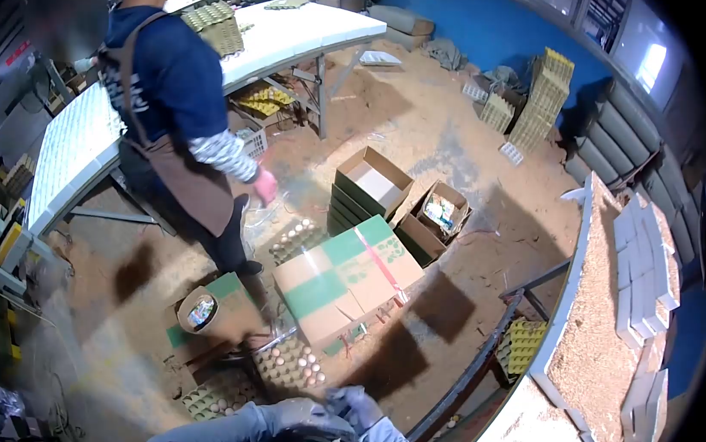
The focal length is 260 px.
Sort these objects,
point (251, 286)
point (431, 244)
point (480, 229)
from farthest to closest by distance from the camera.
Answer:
1. point (480, 229)
2. point (251, 286)
3. point (431, 244)

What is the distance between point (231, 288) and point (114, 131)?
0.959 metres

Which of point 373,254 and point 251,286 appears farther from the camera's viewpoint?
point 251,286

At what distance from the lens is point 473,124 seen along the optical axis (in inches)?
85.07

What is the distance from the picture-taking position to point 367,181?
1.055 metres

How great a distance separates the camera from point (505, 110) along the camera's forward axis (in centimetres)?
203.5

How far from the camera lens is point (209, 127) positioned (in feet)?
1.514

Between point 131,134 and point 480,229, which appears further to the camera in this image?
point 480,229

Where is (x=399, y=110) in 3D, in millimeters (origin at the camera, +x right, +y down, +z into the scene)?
(427, -956, 2142)

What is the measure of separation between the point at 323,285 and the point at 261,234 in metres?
0.871

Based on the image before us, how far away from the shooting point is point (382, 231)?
0.918 metres

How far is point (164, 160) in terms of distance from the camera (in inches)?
21.51

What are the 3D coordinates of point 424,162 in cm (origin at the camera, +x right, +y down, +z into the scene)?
(54.7, -43.6, 189.7)

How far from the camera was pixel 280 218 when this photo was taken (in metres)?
1.554

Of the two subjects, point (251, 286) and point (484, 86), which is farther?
point (484, 86)

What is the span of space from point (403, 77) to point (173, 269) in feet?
8.682

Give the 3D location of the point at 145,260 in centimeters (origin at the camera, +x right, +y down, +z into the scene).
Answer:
(-137.8, 25.6, 134.8)

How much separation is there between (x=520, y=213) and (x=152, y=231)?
266.4cm

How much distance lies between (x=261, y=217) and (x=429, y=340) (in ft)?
4.056

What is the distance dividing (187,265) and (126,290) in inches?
23.96

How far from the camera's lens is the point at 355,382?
1.167m

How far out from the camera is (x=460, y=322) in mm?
1354

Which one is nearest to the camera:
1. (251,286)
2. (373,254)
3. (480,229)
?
(373,254)
